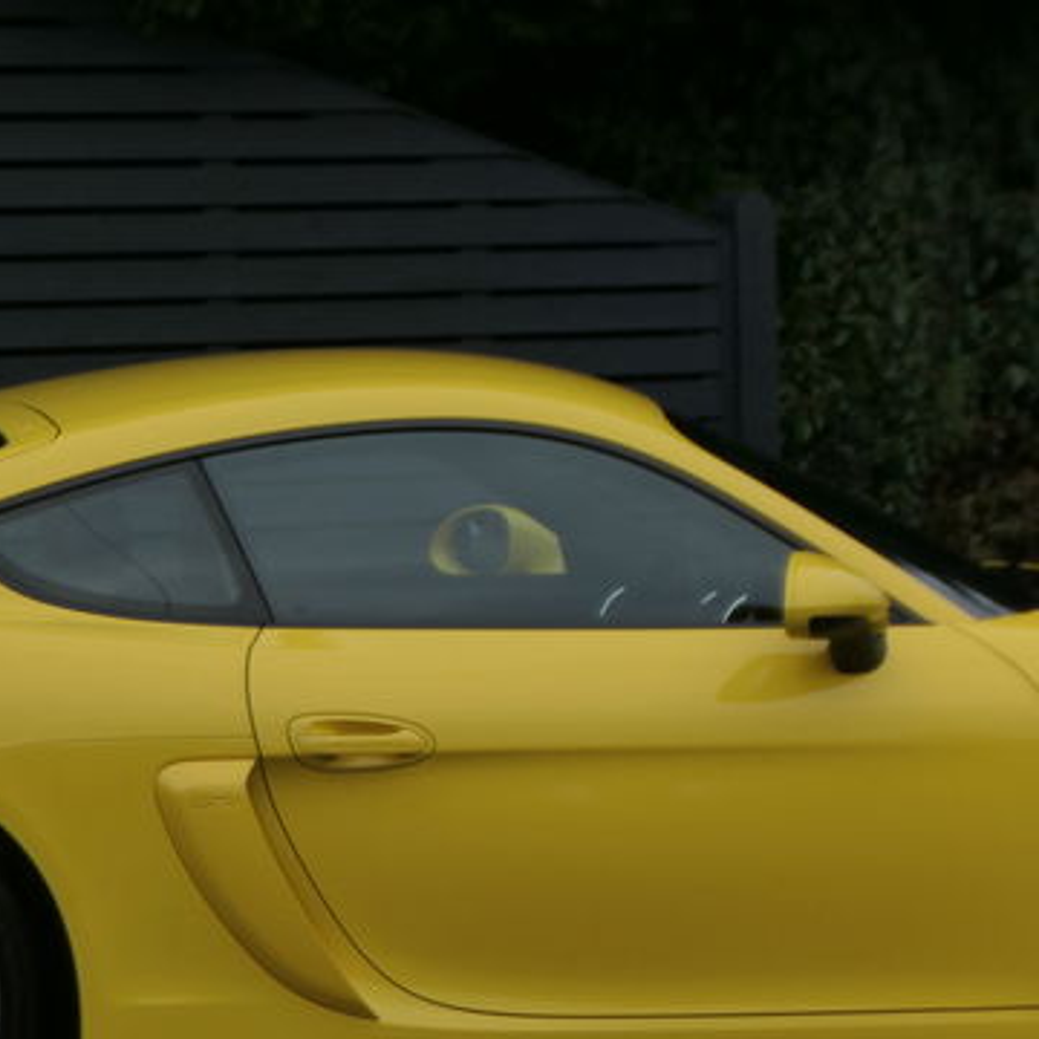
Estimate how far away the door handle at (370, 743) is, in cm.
1136.0
